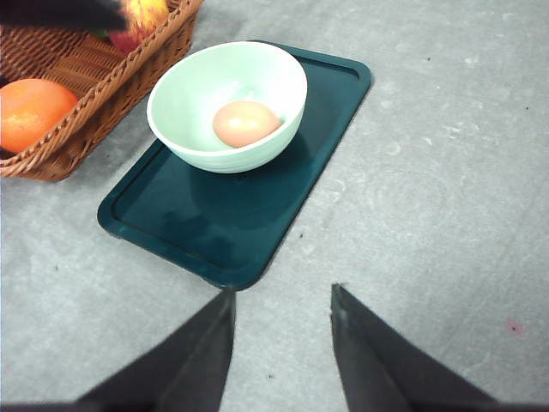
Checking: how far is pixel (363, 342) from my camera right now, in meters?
0.088 m
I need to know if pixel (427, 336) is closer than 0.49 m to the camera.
yes
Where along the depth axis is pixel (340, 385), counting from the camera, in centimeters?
25.0 cm
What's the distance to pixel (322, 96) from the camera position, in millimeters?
389 mm
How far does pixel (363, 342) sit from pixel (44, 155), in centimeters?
31.6 cm
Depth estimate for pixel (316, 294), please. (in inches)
11.2 in
